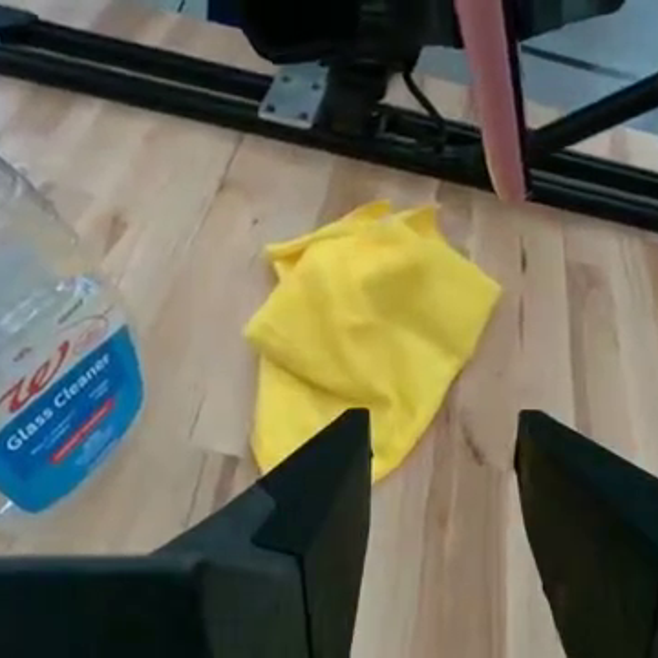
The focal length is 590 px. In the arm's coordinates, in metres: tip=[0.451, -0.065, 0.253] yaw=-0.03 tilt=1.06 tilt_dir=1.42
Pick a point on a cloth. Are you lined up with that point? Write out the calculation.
Cloth: pixel (368, 339)
Where the gripper would land, going straight down: below the image
Offset right in the image ≈ 0.014 m
Offset up in the image ≈ 0.196 m
Image right, in the arm's axes = (cos(yaw), sin(yaw)) = (cos(-0.03), sin(-0.03)) = (1.000, -0.030)
Image up, in the arm's axes = (-sin(yaw), cos(yaw)) = (0.030, 1.000)
Move = offset right · image right + offset up · image up = 0.014 · (1.000, -0.030) + 0.196 · (0.030, 1.000) = (0.020, 0.196) m
New position = tip + move = (0.451, -0.065) + (0.020, 0.196) = (0.471, 0.131) m
Length of the move = √(0.020² + 0.196²) = 0.197 m
Lined up (within 0.02 m)? 0.197 ≥ 0.02, so no
